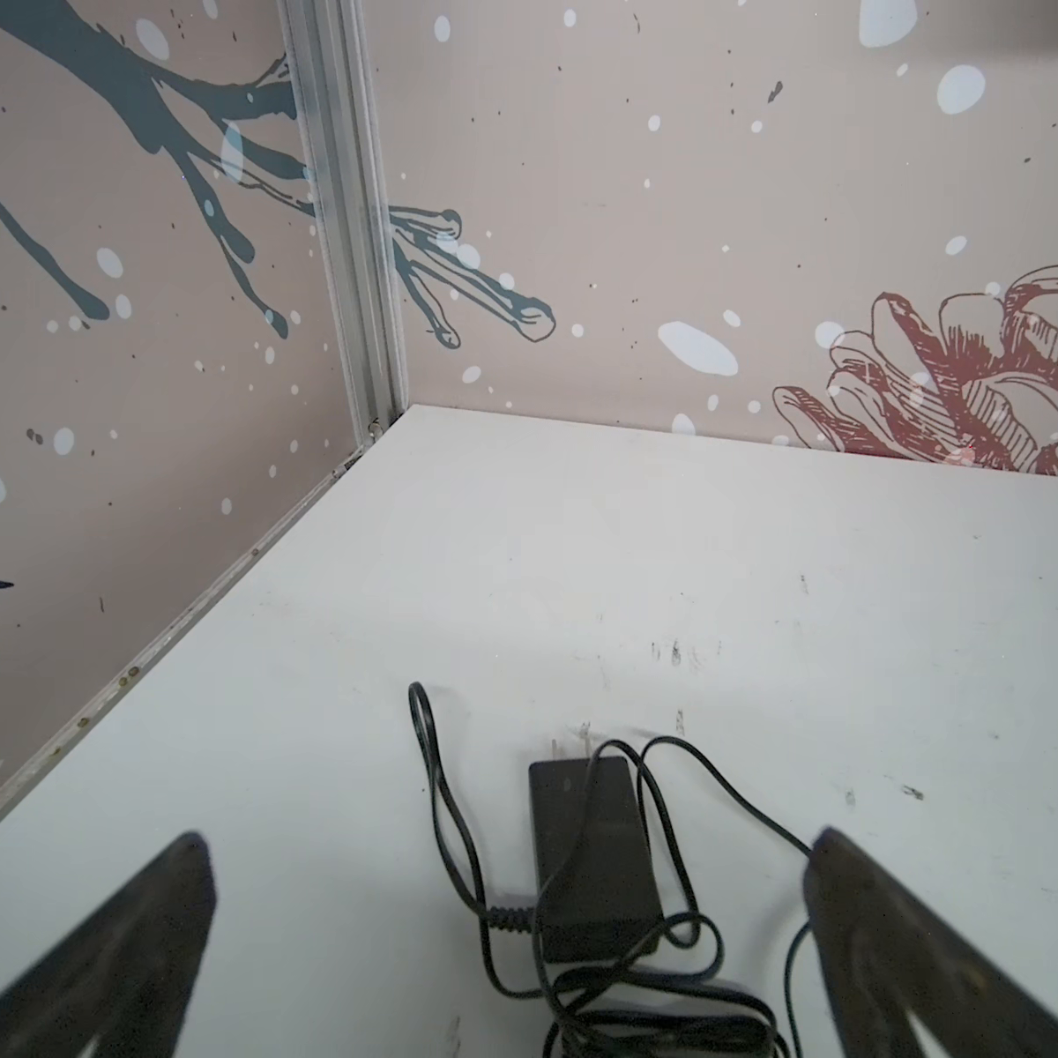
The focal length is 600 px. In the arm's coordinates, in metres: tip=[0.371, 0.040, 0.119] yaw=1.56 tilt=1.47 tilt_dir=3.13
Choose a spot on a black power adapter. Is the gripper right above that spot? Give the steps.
Black power adapter: at (584, 852)
Where the gripper would land: below the picture
Error right in the picture ≈ 0.024 m
Error up in the picture ≈ 0.050 m
Picture right, in the arm's axes = (cos(yaw), sin(yaw)) = (cos(1.56), sin(1.56)) = (0.011, 1.000)
Picture up, in the arm's axes = (-sin(yaw), cos(yaw)) = (-1.000, 0.011)
Move = error right × picture right + error up × picture up = 0.024 × (0.011, 1.000) + 0.050 × (-1.000, 0.011) = (-0.050, 0.025) m
Goal = tip + move = (0.371, 0.040) + (-0.050, 0.025) = (0.321, 0.065) m
Length of the move = √((-0.050)² + 0.025²) = 0.056 m
Lined up (within 0.02 m)? 0.056 ≥ 0.02, so no
